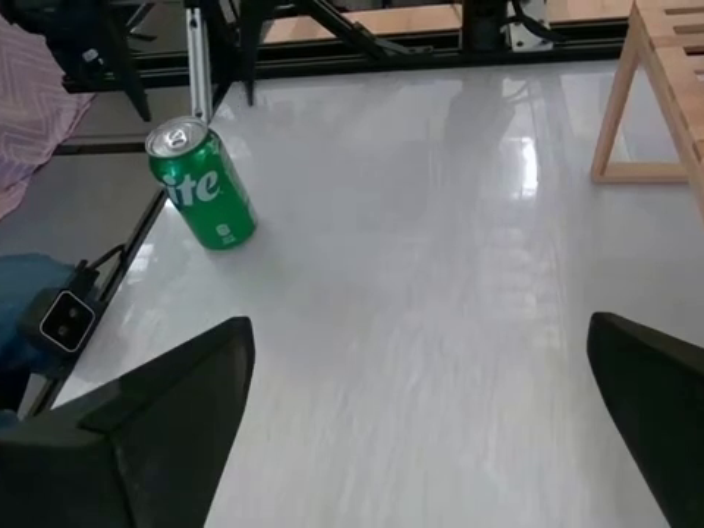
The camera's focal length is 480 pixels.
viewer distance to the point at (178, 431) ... 7.7 centimetres.
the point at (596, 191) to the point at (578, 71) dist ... 22.4 centimetres.
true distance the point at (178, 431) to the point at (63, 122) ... 202.1 centimetres.
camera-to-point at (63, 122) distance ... 174.6 centimetres.
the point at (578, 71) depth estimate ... 59.9 centimetres.
